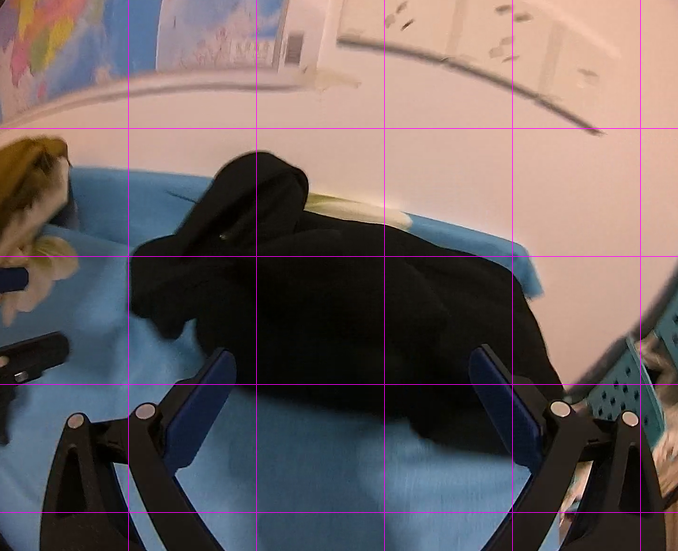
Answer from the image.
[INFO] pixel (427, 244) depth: 9.0 inches
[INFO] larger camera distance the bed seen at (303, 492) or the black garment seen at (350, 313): the black garment
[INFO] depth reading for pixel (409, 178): 9.6 inches
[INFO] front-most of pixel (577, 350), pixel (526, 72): pixel (526, 72)
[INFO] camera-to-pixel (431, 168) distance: 9.2 inches
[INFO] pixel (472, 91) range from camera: 7.1 inches
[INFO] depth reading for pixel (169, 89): 8.0 inches
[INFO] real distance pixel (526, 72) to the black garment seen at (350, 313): 9.2 inches
